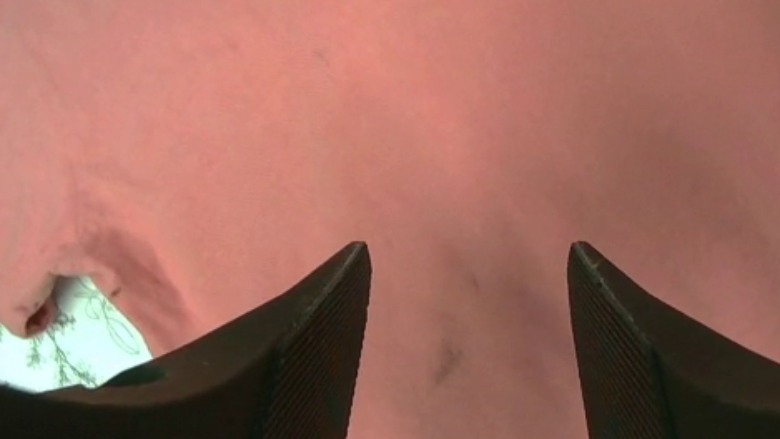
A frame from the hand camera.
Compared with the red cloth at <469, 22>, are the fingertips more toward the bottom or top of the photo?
Bottom.
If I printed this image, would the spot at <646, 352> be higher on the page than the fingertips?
No.
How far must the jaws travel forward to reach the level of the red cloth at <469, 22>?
9.1cm.
